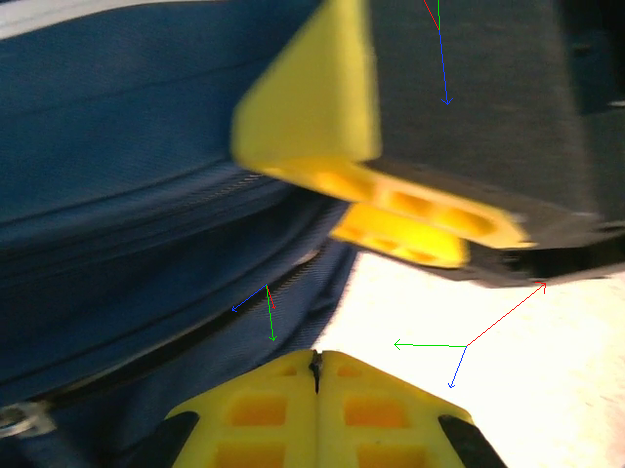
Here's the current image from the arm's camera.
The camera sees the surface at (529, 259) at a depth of 11.1 cm.
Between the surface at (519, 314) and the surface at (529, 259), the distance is 21.7 cm.
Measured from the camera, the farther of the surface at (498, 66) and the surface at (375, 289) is the surface at (375, 289).
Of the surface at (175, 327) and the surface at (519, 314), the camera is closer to the surface at (175, 327).
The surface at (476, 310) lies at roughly 27.8 cm from the camera.
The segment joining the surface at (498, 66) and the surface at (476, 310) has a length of 24.4 cm.
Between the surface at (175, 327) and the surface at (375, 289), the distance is 16.1 cm.
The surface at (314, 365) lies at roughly 8.2 cm from the camera.
